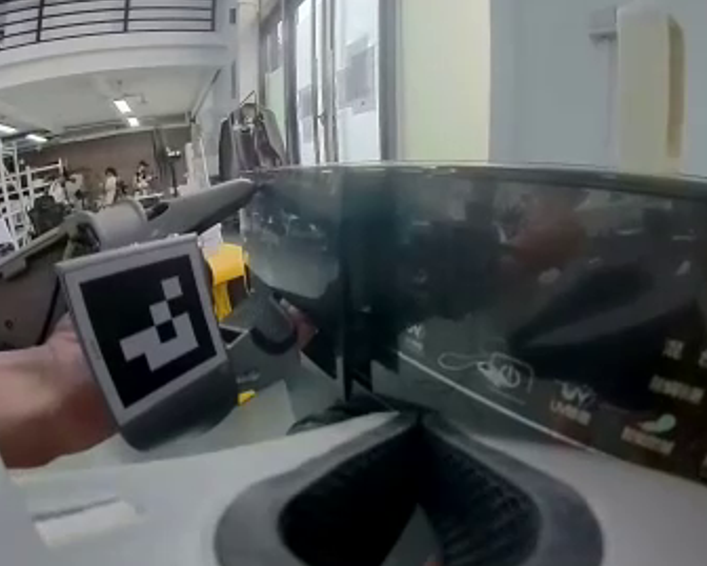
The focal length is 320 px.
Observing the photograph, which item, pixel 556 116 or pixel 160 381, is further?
pixel 556 116

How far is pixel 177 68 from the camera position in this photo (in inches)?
156.84

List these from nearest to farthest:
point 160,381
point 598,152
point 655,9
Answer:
point 160,381
point 655,9
point 598,152

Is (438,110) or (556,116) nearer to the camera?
(556,116)

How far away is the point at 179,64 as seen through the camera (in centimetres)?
384.6

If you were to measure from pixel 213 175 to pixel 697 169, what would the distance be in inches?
191.07

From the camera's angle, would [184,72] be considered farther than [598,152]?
Yes

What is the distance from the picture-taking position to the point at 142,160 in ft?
17.156

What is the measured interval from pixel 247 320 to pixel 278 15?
399.8cm

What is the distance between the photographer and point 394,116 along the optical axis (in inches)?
68.19

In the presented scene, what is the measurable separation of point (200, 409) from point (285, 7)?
370.1 centimetres

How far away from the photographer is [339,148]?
238.2 cm

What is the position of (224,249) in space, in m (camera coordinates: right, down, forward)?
(-0.463, -0.114, 1.126)

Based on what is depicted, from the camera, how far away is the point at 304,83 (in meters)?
2.659

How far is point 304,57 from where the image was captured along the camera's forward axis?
8.395ft

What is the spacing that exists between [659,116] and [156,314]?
0.471m

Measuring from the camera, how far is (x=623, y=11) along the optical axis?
21.4 centimetres

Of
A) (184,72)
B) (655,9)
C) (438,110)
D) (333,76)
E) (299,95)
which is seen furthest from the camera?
(184,72)

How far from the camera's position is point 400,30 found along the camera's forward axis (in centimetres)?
151.1

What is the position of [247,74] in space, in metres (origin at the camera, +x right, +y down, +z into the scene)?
(-1.406, -2.508, 3.473)

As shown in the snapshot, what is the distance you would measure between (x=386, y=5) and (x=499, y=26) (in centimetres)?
115.4

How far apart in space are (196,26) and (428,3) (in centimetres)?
444.1

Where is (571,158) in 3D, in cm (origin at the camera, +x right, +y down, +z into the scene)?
(59.0, -34.2, 70.1)
